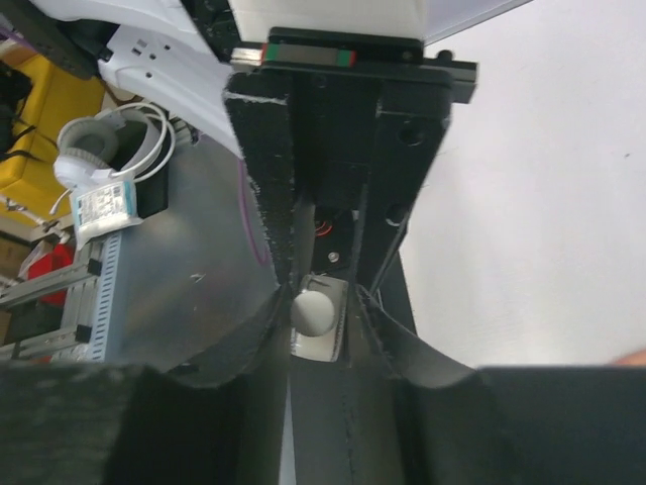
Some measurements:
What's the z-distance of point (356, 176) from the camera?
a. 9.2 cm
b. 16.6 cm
b. 16.6 cm

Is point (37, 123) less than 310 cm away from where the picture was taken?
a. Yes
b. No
a. Yes

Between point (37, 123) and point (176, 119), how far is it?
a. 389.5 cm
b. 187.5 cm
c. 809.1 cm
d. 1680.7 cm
b. 187.5 cm

